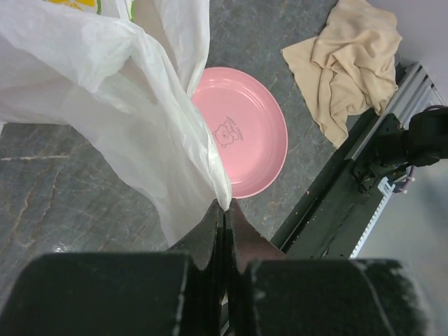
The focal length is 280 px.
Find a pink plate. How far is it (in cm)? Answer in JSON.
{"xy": [243, 115], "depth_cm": 44.3}
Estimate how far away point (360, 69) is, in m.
0.538
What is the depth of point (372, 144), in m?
0.565
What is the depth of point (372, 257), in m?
0.534
